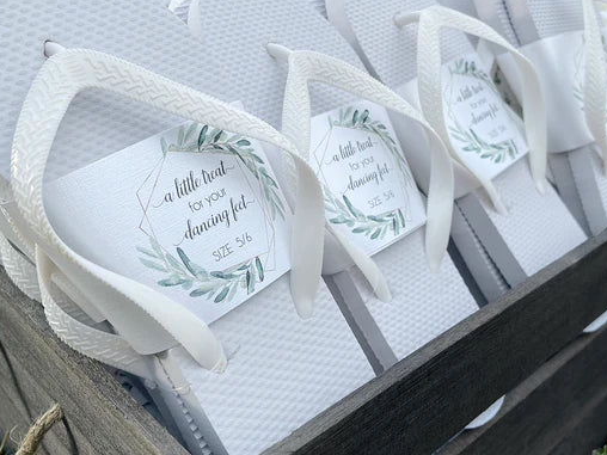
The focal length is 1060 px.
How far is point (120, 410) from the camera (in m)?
0.41
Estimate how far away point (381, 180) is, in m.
0.49
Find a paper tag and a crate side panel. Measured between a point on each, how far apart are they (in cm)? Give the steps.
Paper tag: pixel (181, 217), depth ~ 42.0 cm
Crate side panel: pixel (447, 372), depth ~ 45.7 cm
Offset across the image ~ 12.8 cm
Depth offset = 45.7 - 42.0 = 3.7 cm
Distance = sqrt(offset across the image**2 + depth offset**2) = sqrt(12.8**2 + 3.7**2) = 13.3 cm
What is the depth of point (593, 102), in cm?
57.4
